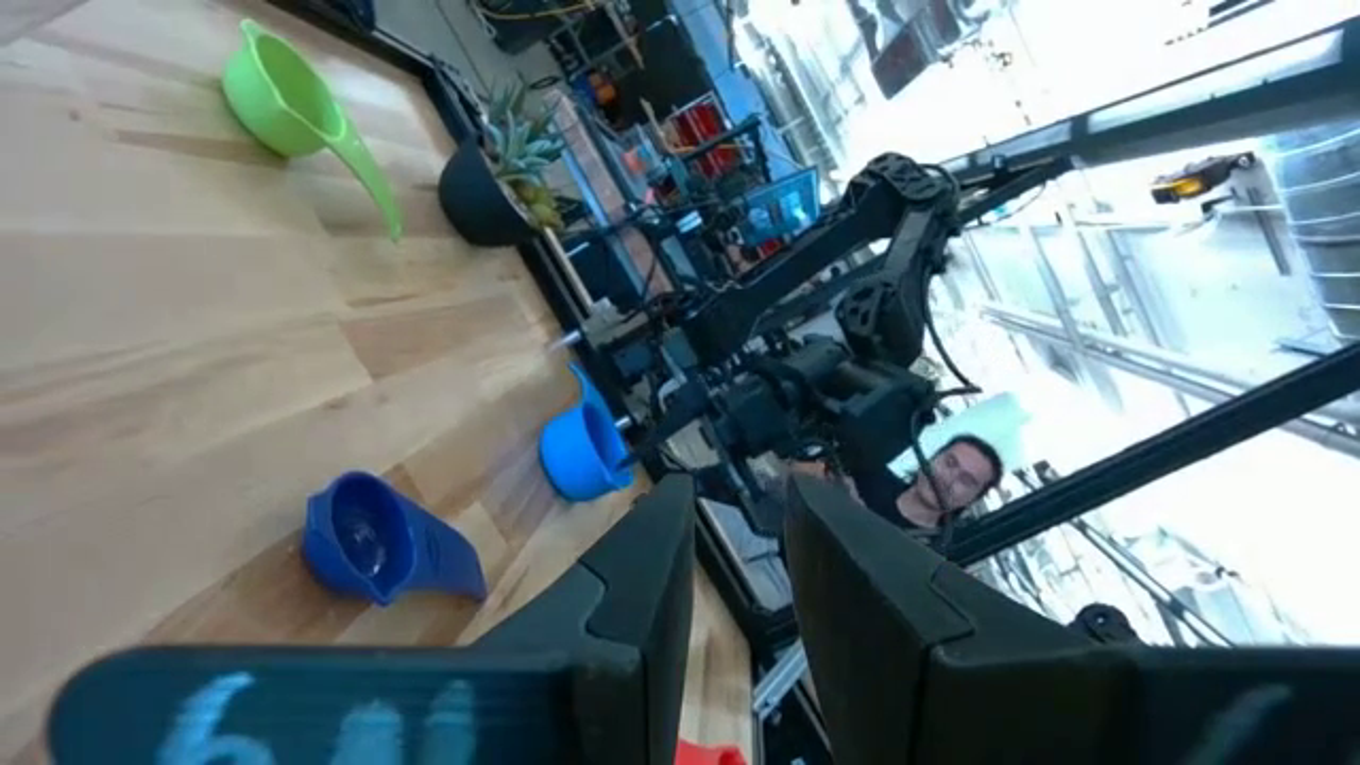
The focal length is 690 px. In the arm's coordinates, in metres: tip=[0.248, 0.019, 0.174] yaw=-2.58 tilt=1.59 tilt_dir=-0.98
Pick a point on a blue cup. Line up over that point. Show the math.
Blue cup: pixel (583, 449)
Where the gripper would land: below the image
Gap right in the image ≈ 0.089 m
Gap up in the image ≈ 0.388 m
Image right, in the arm's axes = (cos(yaw), sin(yaw)) = (cos(-2.58), sin(-2.58)) = (-0.846, -0.533)
Image up, in the arm's axes = (-sin(yaw), cos(yaw)) = (0.533, -0.846)
Move = gap right × image right + gap up × image up = 0.089 × (-0.846, -0.533) + 0.388 × (0.533, -0.846) = (0.132, -0.376) m
Target = tip + move = (0.248, 0.019) + (0.132, -0.376) = (0.380, -0.357) m
Distance to move = √(0.132² + (-0.376)²) = 0.398 m
Lined up before moving (within 0.02 m)? 0.398 ≥ 0.02, so no
